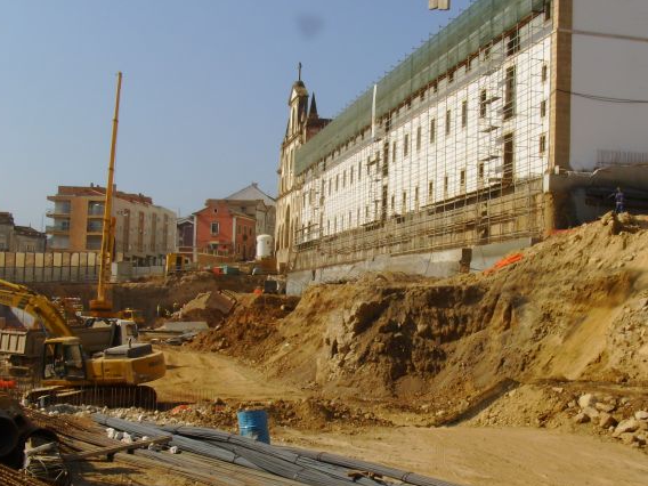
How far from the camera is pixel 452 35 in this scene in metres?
45.5

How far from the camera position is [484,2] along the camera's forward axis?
41164mm

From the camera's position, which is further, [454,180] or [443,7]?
[443,7]

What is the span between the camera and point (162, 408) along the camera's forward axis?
73.3ft

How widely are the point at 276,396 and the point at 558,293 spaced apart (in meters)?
8.59

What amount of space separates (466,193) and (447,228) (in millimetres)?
2025

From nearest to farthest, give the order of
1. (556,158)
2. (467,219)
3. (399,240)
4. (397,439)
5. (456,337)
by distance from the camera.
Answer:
1. (397,439)
2. (456,337)
3. (556,158)
4. (467,219)
5. (399,240)

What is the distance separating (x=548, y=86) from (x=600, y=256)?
1313 centimetres

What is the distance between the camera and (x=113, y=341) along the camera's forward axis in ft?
79.8

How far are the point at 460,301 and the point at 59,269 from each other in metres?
53.7

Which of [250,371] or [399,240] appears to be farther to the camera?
[399,240]

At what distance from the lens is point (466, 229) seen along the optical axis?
38679 mm

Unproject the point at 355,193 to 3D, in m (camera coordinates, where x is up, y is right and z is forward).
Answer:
(3.73, 2.36, 64.48)

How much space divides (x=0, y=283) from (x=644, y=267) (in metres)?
16.4

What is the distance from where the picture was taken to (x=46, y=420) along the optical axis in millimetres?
14715

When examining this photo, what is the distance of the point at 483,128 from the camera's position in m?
40.9

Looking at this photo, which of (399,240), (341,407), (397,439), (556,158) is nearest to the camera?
(397,439)

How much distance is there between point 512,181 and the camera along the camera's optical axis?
36245 millimetres

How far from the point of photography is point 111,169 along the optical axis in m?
37.6

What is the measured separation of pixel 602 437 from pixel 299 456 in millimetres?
6398

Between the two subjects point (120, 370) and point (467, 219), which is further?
point (467, 219)

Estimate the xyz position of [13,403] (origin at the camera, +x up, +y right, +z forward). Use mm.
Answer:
(-2367, -4592, 12811)

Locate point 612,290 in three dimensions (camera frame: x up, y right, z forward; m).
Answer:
(-1.18, 7.16, 21.25)
